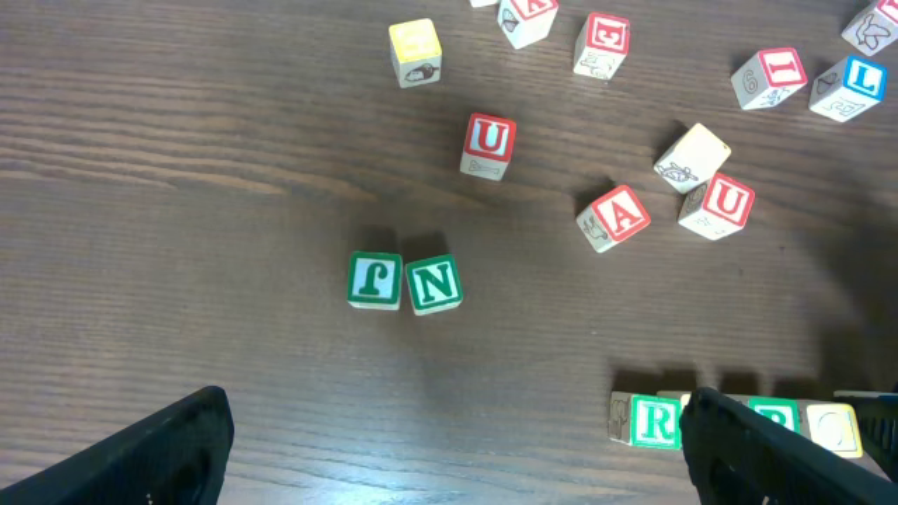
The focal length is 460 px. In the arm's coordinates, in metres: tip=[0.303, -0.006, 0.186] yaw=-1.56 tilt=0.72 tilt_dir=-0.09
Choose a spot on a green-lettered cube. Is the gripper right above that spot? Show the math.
Green-lettered cube: pixel (375, 267)
Going straight down, the gripper lands at: (421, 389)
Error right in the picture ≈ -0.029 m
Error up in the picture ≈ 0.069 m
Picture right, in the arm's axes = (cos(yaw), sin(yaw)) = (cos(-1.56), sin(-1.56)) = (0.011, -1.000)
Picture up, in the arm's axes = (-sin(yaw), cos(yaw)) = (1.000, 0.011)
Move = error right * picture right + error up * picture up = -0.029 * (0.011, -1.000) + 0.069 * (1.000, 0.011) = (0.069, 0.030) m
New position = tip + move = (0.303, -0.006) + (0.069, 0.030) = (0.372, 0.024) m
Distance to move = sqrt(0.069^2 + 0.030^2) = 0.075 m
Lined up (within 0.02 m)? 0.075 >= 0.02, so no
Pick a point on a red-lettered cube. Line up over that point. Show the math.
Red-lettered cube: pixel (612, 219)
Going straight down, the gripper lands at: (421, 389)
Error right in the picture ≈ 0.115 m
Error up in the picture ≈ 0.103 m
Picture right, in the arm's axes = (cos(yaw), sin(yaw)) = (cos(-1.56), sin(-1.56)) = (0.011, -1.000)
Picture up, in the arm's axes = (-sin(yaw), cos(yaw)) = (1.000, 0.011)
Move = error right * picture right + error up * picture up = 0.115 * (0.011, -1.000) + 0.103 * (1.000, 0.011) = (0.104, -0.114) m
New position = tip + move = (0.303, -0.006) + (0.104, -0.114) = (0.407, -0.120) m
Distance to move = sqrt(0.104^2 + (-0.114)^2) = 0.154 m
Lined up before the move (within 0.02 m)? 0.154 >= 0.02, so no
